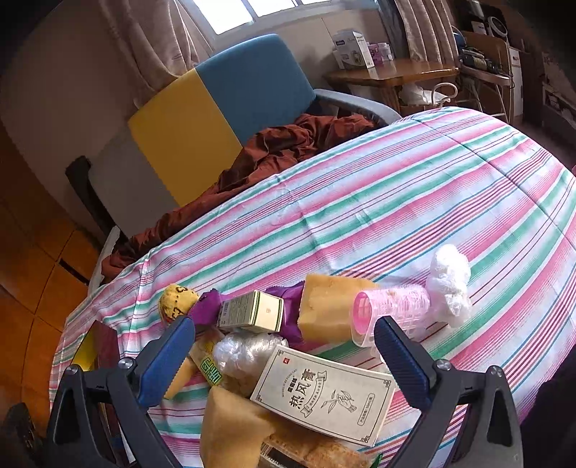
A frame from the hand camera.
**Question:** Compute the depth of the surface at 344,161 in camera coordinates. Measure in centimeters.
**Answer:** Estimated at 35.4 centimeters.

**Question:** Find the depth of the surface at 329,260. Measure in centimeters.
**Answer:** Maybe 25.1 centimeters.

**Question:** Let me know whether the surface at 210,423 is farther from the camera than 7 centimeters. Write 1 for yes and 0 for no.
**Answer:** 1

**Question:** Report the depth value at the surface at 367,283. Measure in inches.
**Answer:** I'd say 7.5 inches.

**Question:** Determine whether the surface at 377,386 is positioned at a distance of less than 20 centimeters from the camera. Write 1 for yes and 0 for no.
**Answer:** 1

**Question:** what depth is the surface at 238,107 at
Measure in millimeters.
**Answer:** It's 722 millimeters away.

